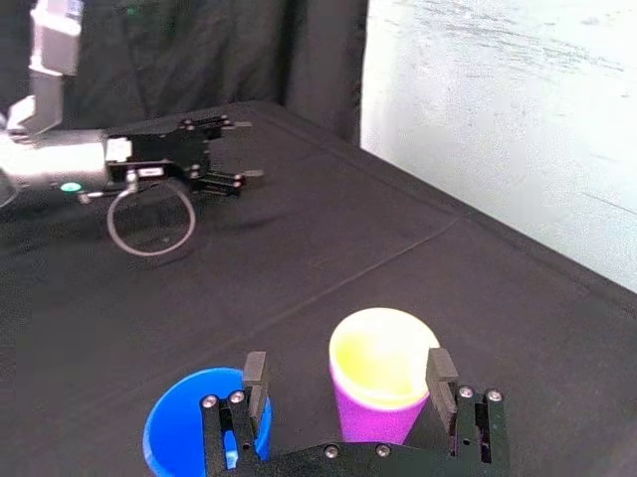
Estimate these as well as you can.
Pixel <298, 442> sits 27.5 cm from the camera.
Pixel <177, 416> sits 22.3 cm from the camera.
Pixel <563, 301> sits 38.4 cm from the camera.
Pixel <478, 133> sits 77.6 cm from the camera.
